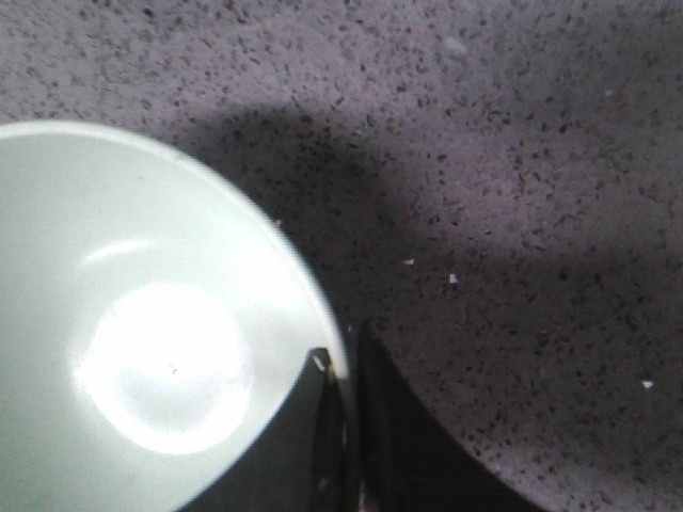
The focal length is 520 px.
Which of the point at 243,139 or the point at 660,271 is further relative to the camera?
the point at 243,139

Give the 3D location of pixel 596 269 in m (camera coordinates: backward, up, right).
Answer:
(-0.149, -0.007, 0.072)

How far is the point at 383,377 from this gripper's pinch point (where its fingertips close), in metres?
0.022

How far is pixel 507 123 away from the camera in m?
0.154

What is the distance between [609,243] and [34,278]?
0.164m

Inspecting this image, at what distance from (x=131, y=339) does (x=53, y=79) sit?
104mm

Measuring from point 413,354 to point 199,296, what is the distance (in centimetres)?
6.8

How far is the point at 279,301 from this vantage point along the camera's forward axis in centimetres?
14.4

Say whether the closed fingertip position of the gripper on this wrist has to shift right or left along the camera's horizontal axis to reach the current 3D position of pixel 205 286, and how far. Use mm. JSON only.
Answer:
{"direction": "left", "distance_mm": 42}

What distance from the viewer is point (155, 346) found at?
0.163 meters

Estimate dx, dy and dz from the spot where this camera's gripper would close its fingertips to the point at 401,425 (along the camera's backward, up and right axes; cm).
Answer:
(3.6, 0.4, 0.7)

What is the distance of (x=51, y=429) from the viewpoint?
15.7 centimetres

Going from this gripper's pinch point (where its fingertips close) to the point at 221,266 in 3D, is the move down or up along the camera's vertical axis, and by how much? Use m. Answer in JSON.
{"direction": "up", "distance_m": 0.026}

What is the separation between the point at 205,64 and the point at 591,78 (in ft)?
0.397

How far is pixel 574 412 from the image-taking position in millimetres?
150

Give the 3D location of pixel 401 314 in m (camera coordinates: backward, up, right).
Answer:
(-0.163, -0.022, 0.020)

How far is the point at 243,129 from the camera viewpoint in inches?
6.93

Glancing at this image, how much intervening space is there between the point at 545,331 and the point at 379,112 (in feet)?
0.269

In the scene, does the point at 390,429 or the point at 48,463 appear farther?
the point at 48,463

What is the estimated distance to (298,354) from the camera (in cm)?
14.3

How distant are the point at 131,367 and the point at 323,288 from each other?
0.064m

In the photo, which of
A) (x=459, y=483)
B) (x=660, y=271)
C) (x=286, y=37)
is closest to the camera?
(x=459, y=483)

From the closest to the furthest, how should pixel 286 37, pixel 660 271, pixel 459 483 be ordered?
pixel 459 483 < pixel 660 271 < pixel 286 37

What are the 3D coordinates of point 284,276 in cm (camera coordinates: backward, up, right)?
(-13.8, -0.9, -1.4)

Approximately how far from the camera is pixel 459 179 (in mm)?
158

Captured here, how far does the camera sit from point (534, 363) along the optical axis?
6.02 inches
